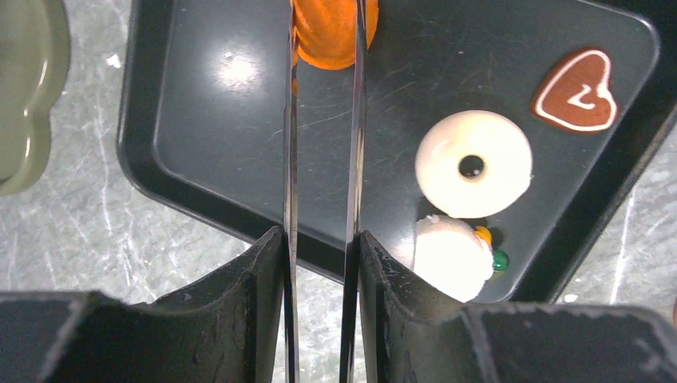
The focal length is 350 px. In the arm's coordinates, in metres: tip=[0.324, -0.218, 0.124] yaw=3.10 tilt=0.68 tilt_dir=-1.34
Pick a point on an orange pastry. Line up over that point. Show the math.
Orange pastry: pixel (325, 16)
Spot straight below the gripper: (363, 182)
Error right in the picture ≈ -0.005 m
Error up in the picture ≈ 0.092 m
Picture right, in the arm's axes = (cos(yaw), sin(yaw)) = (cos(3.10), sin(3.10)) = (-0.999, 0.042)
Picture up, in the arm's axes = (-sin(yaw), cos(yaw)) = (-0.042, -0.999)
Move = error right × picture right + error up × picture up = -0.005 × (-0.999, 0.042) + 0.092 × (-0.042, -0.999) = (0.001, -0.092) m
Target = tip + move = (0.324, -0.218) + (0.001, -0.092) = (0.325, -0.310) m
Length of the move = √(0.001² + (-0.092)²) = 0.092 m
Lined up to begin with (within 0.02 m)? 0.092 ≥ 0.02, so no
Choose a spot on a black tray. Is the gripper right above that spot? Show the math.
Black tray: pixel (464, 56)
Spot straight below the gripper: (363, 182)
Error right in the picture ≈ 0.063 m
Error up in the picture ≈ 0.087 m
Picture right, in the arm's axes = (cos(yaw), sin(yaw)) = (cos(3.10), sin(3.10)) = (-0.999, 0.042)
Picture up, in the arm's axes = (-sin(yaw), cos(yaw)) = (-0.042, -0.999)
Move = error right × picture right + error up × picture up = 0.063 × (-0.999, 0.042) + 0.087 × (-0.042, -0.999) = (-0.067, -0.084) m
Target = tip + move = (0.324, -0.218) + (-0.067, -0.084) = (0.257, -0.302) m
Length of the move = √((-0.067)² + (-0.084)²) = 0.107 m
Lined up (within 0.02 m)? 0.107 ≥ 0.02, so no
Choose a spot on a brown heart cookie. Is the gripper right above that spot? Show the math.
Brown heart cookie: pixel (574, 104)
Spot straight below the gripper: (363, 182)
Error right in the picture ≈ 0.129 m
Error up in the picture ≈ 0.057 m
Picture right, in the arm's axes = (cos(yaw), sin(yaw)) = (cos(3.10), sin(3.10)) = (-0.999, 0.042)
Picture up, in the arm's axes = (-sin(yaw), cos(yaw)) = (-0.042, -0.999)
Move = error right × picture right + error up × picture up = 0.129 × (-0.999, 0.042) + 0.057 × (-0.042, -0.999) = (-0.131, -0.052) m
Target = tip + move = (0.324, -0.218) + (-0.131, -0.052) = (0.193, -0.270) m
Length of the move = √((-0.131)² + (-0.052)²) = 0.141 m
Lined up (within 0.02 m)? 0.141 ≥ 0.02, so no
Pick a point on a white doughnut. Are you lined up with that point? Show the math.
White doughnut: pixel (478, 133)
Spot straight below the gripper: (363, 182)
Error right in the picture ≈ 0.072 m
Error up in the picture ≈ 0.039 m
Picture right, in the arm's axes = (cos(yaw), sin(yaw)) = (cos(3.10), sin(3.10)) = (-0.999, 0.042)
Picture up, in the arm's axes = (-sin(yaw), cos(yaw)) = (-0.042, -0.999)
Move = error right × picture right + error up × picture up = 0.072 × (-0.999, 0.042) + 0.039 × (-0.042, -0.999) = (-0.074, -0.036) m
Target = tip + move = (0.324, -0.218) + (-0.074, -0.036) = (0.250, -0.254) m
Length of the move = √((-0.074)² + (-0.036)²) = 0.082 m
Lined up (within 0.02 m)? 0.082 ≥ 0.02, so no
